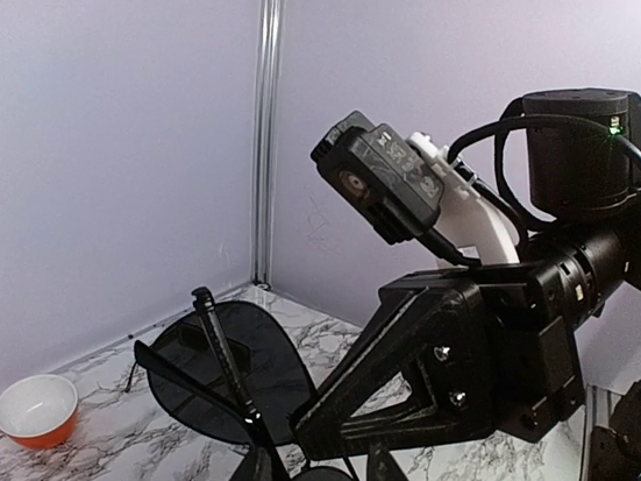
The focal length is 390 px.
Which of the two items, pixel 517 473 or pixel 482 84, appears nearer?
pixel 517 473

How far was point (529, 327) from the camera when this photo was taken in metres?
0.12

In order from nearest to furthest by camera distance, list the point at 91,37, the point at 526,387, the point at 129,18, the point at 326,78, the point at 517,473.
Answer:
the point at 526,387 → the point at 517,473 → the point at 91,37 → the point at 129,18 → the point at 326,78

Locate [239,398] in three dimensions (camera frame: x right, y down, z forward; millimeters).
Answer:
(-25, 48, 112)

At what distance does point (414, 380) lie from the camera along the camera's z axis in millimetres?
159

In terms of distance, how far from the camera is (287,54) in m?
0.75

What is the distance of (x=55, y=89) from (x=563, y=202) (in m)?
0.60

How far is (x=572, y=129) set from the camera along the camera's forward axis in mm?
149

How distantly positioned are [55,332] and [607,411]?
0.90 metres

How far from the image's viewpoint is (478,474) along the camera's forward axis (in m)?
0.39

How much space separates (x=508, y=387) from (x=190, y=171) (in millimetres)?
665

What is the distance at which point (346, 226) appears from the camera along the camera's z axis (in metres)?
0.77

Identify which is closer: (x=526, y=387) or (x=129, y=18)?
(x=526, y=387)

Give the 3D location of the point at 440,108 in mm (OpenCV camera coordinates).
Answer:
(199, -219, 610)

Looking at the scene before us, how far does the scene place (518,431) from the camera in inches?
5.07

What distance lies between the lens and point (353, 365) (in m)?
0.15

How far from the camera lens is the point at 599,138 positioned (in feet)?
0.47

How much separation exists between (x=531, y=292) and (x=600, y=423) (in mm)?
551

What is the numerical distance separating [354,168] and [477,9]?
567 millimetres

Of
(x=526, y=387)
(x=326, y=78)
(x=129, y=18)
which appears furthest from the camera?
(x=326, y=78)

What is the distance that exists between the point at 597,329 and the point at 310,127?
647mm

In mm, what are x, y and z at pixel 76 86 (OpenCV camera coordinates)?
(-356, -230, 472)
